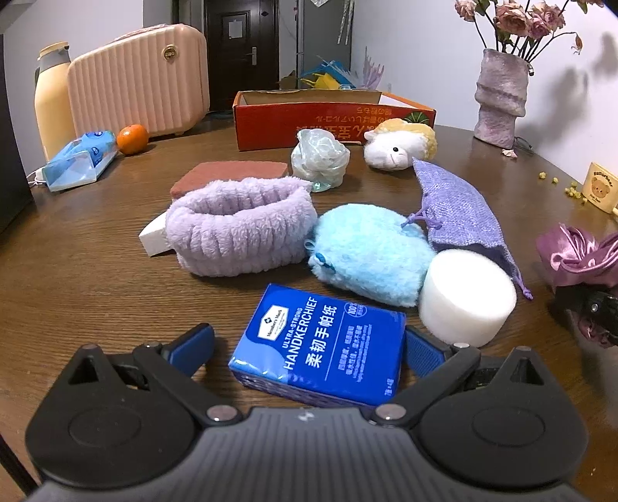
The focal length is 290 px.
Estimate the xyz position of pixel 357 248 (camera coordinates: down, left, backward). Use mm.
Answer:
(-5, -29, -166)

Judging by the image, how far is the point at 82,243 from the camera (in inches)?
8.89

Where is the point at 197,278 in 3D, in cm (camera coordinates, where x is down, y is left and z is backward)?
(1.5, 7.7, -19.3)

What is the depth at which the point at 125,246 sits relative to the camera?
222 millimetres

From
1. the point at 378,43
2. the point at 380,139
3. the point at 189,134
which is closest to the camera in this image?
the point at 380,139

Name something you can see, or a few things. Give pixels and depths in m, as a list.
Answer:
- blue puff [371,255]: 0.163 m
- tissue pack [323,340]: 0.125 m

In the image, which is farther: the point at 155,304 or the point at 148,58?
the point at 148,58

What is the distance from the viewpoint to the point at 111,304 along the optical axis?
0.17 metres

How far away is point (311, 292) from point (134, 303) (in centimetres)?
12.3

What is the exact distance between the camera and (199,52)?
0.44m

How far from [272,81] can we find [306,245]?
191.27 inches

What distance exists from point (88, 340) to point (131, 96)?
1.659 feet

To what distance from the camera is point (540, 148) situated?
58.8cm

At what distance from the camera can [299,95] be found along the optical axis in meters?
0.56

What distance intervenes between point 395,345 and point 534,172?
57.2cm

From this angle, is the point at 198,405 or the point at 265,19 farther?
the point at 265,19

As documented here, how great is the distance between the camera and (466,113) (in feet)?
3.13

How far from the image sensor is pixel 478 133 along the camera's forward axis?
22.79 inches
